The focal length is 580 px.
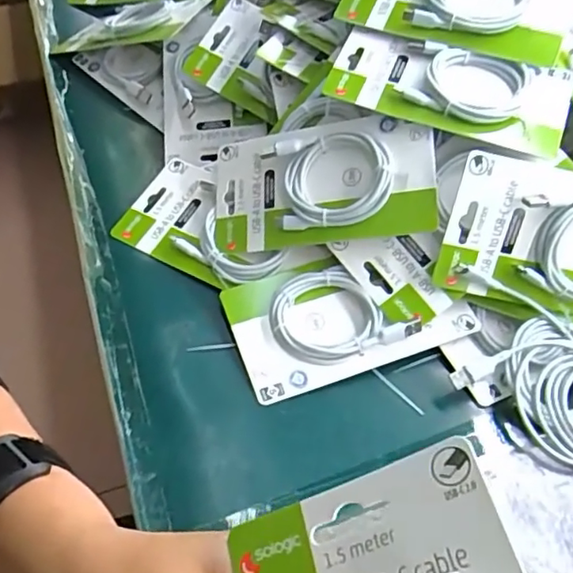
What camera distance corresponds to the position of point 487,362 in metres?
0.424

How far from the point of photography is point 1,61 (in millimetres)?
1497

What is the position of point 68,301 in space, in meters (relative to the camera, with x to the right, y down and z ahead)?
(-0.661, 0.047, 1.752)

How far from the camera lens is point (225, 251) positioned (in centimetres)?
48.2

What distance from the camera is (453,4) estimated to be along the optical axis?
47.9 cm

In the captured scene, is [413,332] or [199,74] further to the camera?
[199,74]

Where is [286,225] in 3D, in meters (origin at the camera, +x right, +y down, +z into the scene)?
(0.000, -0.049, 0.466)

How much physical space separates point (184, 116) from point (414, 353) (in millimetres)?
310

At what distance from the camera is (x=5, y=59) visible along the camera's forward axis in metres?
1.493

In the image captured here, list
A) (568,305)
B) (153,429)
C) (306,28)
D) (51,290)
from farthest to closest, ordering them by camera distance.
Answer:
(51,290)
(306,28)
(568,305)
(153,429)

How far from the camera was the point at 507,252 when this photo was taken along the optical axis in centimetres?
43.6

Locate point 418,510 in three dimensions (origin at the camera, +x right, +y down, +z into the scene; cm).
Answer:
(4.4, 7.6, 19.8)

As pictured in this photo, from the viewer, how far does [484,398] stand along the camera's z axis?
430 mm

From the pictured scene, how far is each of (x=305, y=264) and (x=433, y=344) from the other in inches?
4.60

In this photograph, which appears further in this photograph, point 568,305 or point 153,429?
point 568,305

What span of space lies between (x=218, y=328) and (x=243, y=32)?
0.972 ft

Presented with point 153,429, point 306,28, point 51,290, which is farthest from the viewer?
point 51,290

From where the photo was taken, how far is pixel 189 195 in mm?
520

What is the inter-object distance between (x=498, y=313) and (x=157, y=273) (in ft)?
0.901

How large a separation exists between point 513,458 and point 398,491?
0.791 feet

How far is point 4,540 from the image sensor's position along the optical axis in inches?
9.92

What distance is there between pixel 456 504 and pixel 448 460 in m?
0.015

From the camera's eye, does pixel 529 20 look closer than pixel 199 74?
Yes
